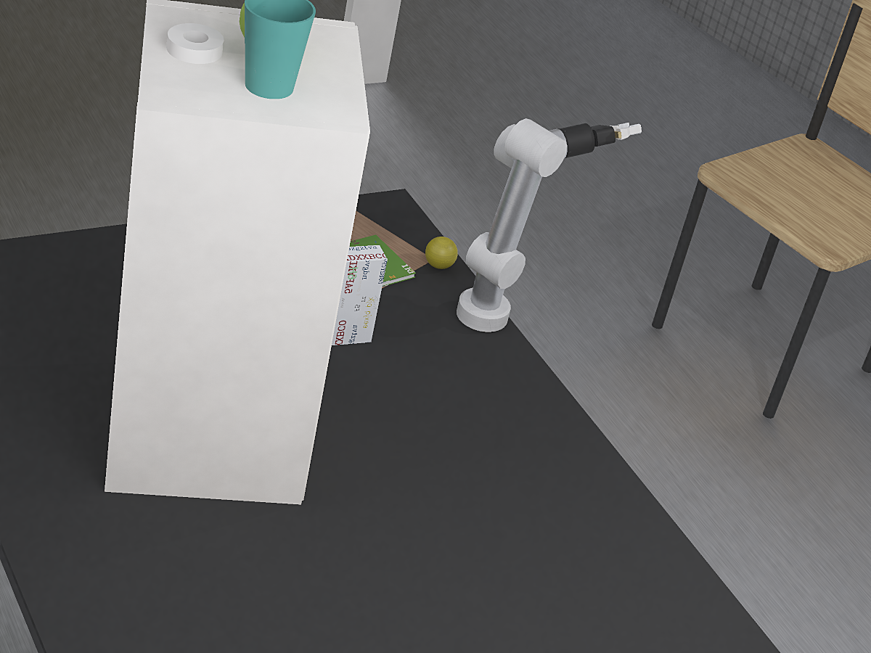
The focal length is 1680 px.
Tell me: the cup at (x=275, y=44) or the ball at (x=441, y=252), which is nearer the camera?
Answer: the cup
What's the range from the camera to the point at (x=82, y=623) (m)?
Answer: I'd say 2.16 m.
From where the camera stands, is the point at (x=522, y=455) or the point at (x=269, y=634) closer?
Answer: It looks like the point at (x=269, y=634) is nearer.
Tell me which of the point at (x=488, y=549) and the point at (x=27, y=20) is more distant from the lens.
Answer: The point at (x=27, y=20) is the farther one.
